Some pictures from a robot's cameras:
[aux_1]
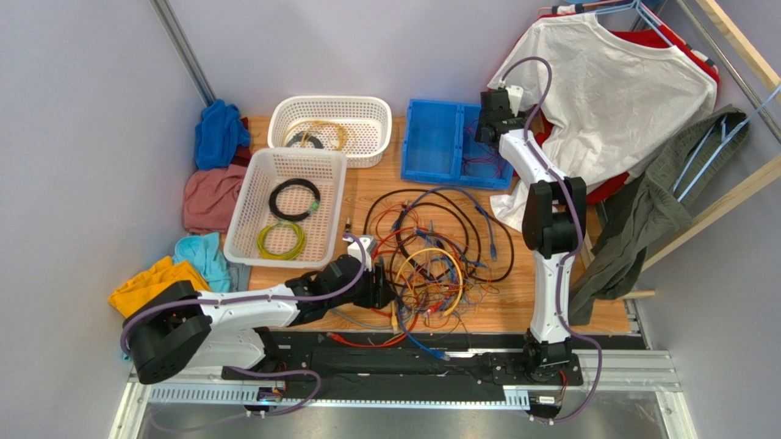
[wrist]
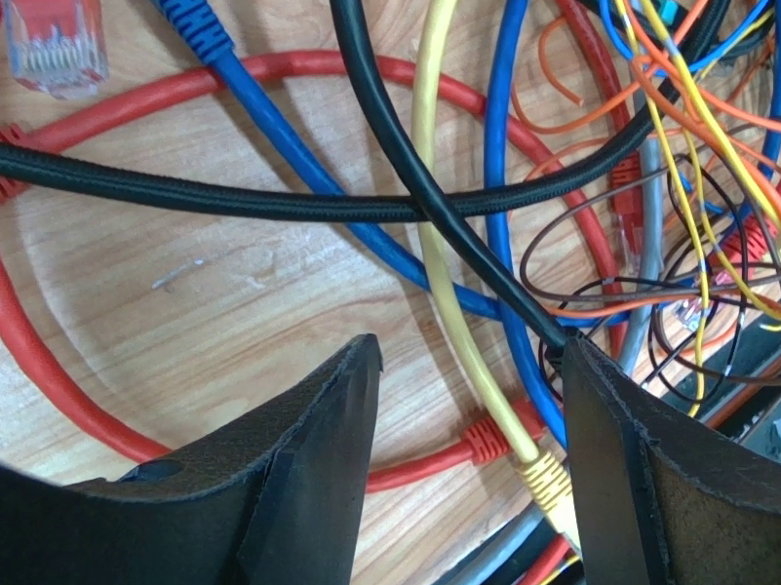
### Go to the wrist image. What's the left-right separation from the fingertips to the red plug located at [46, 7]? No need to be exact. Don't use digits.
left: sixty-four millimetres

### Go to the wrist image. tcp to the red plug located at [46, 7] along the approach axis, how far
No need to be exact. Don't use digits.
ten millimetres

